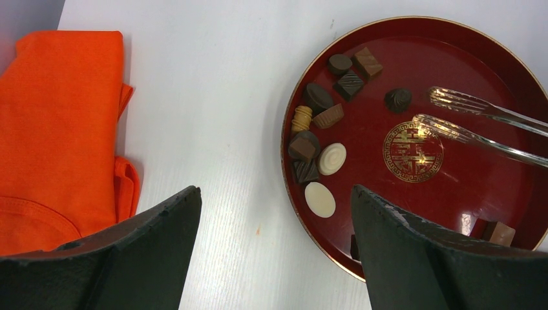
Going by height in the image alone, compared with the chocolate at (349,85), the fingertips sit lower.
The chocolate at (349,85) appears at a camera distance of 12.3 inches.
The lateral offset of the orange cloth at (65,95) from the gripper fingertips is 9.1 inches to the left.
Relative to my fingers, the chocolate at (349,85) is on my right.
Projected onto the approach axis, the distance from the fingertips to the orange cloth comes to 6.6 inches.
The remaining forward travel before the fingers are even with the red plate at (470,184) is 3.6 inches.
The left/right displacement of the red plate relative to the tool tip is 8.7 inches to the right.
